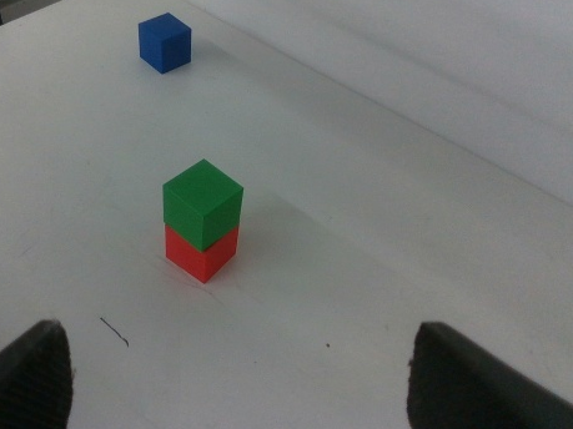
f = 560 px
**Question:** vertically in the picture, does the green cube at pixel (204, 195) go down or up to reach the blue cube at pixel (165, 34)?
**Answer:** up

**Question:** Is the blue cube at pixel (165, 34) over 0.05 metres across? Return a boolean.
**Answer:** True

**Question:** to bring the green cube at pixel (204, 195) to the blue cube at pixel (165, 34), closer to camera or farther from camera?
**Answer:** farther

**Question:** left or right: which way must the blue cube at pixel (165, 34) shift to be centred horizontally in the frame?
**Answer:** right

